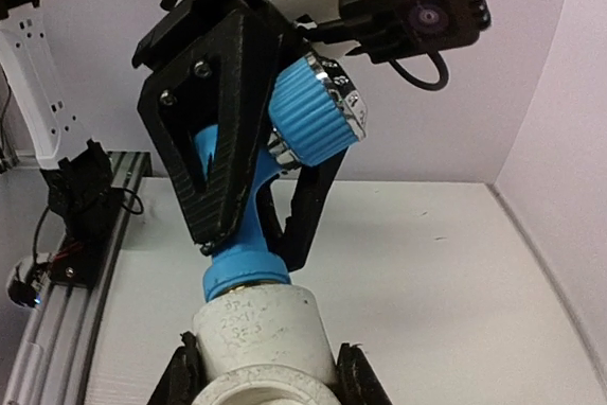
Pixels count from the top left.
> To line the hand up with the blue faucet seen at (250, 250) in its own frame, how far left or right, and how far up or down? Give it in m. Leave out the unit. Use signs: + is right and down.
(-0.007, -0.021)
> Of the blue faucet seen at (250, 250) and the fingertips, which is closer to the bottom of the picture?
the fingertips
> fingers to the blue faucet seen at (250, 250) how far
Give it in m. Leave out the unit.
0.034
